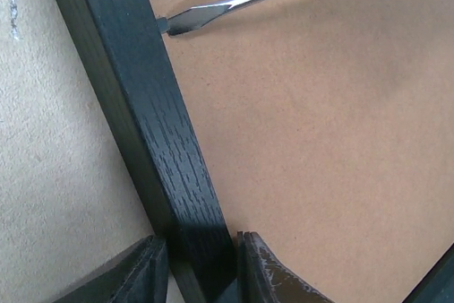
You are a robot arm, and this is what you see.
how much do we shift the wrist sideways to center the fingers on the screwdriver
0.4 centimeters left, roughly.
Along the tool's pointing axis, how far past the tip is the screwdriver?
The screwdriver: 4.6 centimeters.
